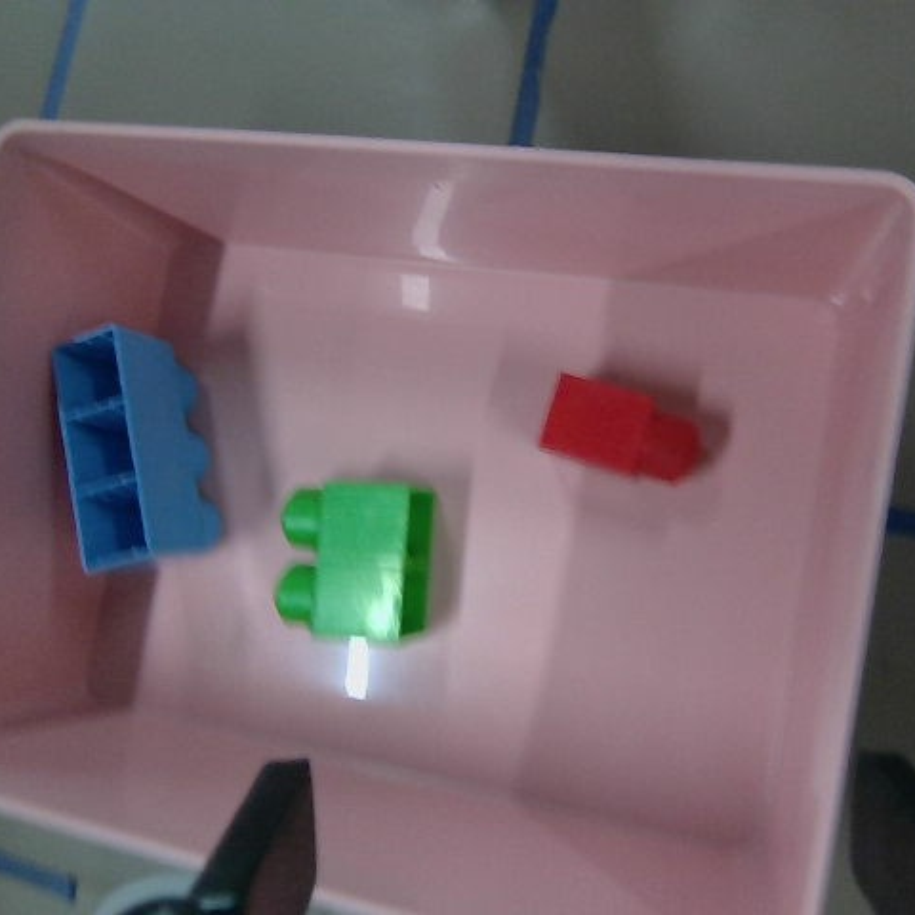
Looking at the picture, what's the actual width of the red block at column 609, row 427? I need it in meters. 0.030
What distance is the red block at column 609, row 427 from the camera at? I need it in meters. 0.330
